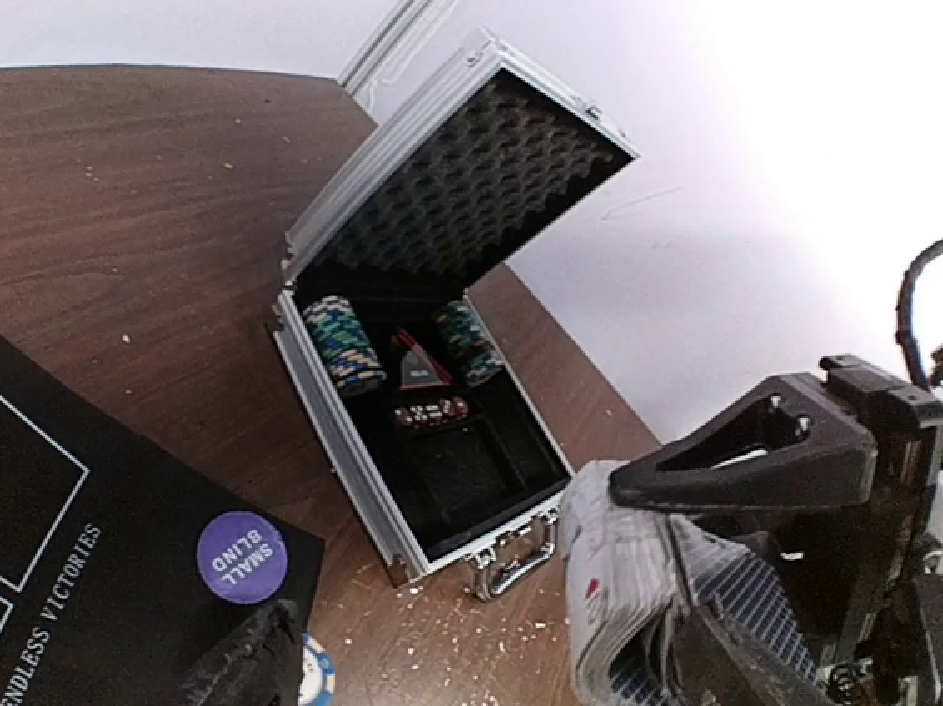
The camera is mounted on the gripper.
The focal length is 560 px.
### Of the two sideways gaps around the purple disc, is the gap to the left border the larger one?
no

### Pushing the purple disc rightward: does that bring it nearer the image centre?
yes

